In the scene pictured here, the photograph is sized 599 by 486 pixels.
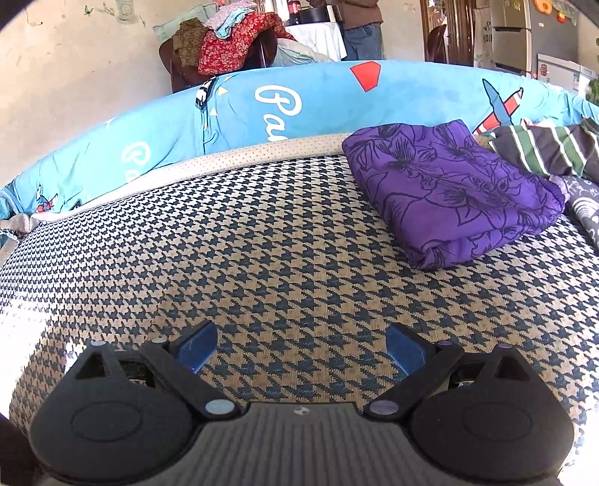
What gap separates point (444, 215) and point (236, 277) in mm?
222

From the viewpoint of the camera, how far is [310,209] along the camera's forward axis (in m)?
0.36

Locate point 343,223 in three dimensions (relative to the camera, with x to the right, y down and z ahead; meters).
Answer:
(0.050, -0.043, 0.331)

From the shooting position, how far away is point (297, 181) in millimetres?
414

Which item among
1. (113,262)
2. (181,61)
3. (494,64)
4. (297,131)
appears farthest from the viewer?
(494,64)

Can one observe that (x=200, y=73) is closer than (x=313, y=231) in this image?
No

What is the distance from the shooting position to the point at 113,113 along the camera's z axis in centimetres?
95.7

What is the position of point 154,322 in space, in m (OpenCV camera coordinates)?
(-0.155, 0.066, 0.262)

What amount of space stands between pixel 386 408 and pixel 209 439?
0.04m

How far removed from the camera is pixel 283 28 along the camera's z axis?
1.02 meters

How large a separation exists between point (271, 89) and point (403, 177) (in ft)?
1.03

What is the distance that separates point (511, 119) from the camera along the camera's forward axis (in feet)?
1.38

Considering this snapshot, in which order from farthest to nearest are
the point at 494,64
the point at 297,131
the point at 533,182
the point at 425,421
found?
the point at 494,64 > the point at 297,131 > the point at 533,182 > the point at 425,421

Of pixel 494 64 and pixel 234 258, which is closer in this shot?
pixel 234 258

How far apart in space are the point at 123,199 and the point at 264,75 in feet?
1.28

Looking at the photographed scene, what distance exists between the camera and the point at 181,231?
0.38m

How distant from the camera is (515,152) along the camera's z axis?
0.33 metres

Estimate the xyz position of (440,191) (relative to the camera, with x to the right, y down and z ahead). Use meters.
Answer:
(0.147, -0.072, 0.264)

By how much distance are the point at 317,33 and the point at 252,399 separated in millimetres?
1807

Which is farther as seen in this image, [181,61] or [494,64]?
[494,64]

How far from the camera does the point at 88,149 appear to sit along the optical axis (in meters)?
0.48

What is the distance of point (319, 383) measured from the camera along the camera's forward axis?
0.650 ft

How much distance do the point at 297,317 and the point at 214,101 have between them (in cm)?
43.5
